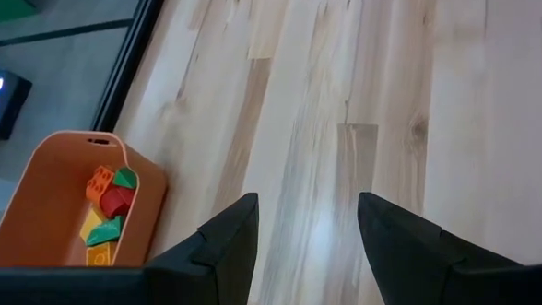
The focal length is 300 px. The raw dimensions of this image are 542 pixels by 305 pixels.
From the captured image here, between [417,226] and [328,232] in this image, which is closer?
[417,226]

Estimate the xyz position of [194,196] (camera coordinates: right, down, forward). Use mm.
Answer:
(-87, 50, 339)

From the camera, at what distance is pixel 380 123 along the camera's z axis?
0.287 meters

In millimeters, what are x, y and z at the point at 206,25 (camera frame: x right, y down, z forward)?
(-94, -184, 436)

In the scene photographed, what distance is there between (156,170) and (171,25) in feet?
0.828

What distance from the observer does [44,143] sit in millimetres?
343

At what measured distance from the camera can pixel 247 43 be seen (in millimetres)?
391

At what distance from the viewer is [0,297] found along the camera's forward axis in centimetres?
3.7

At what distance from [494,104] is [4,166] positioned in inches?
106.38

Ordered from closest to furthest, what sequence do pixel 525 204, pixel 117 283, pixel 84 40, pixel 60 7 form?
pixel 117 283 < pixel 525 204 < pixel 84 40 < pixel 60 7

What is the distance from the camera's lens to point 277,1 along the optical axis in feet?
1.306

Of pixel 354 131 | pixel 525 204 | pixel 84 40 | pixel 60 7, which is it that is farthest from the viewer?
pixel 60 7

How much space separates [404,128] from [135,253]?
0.975 ft

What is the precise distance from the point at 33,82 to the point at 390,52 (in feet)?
9.294

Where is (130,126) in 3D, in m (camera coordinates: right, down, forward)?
(-0.196, -0.036, 0.421)

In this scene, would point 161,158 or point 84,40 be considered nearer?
point 161,158

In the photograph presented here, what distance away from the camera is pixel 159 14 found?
19.26 inches

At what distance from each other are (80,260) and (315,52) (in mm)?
374

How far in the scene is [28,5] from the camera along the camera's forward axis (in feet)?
8.837

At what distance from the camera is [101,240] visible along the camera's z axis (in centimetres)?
32.2

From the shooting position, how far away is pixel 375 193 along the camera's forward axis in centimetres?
26.7

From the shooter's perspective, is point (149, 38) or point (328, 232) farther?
point (149, 38)

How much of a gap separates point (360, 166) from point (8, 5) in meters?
3.676
